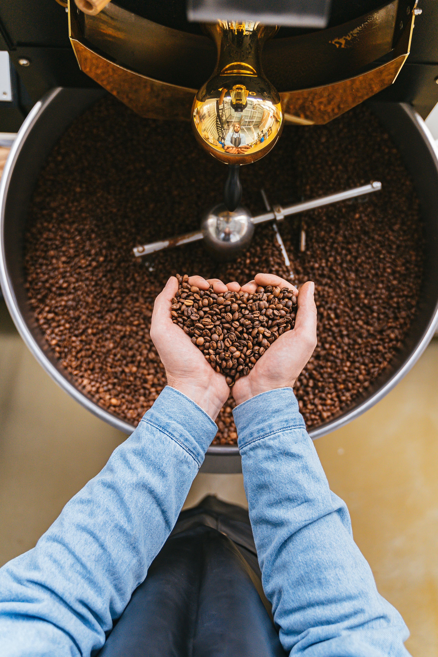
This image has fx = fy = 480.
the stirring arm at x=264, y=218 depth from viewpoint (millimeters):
801
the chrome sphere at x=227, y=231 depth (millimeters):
791
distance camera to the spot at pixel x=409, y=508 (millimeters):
913
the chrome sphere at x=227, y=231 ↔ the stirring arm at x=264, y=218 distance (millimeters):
68
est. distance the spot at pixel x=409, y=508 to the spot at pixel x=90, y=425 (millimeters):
626
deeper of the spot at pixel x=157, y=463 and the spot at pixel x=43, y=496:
spot at pixel x=43, y=496
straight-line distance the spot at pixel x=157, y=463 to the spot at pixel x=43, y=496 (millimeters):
462
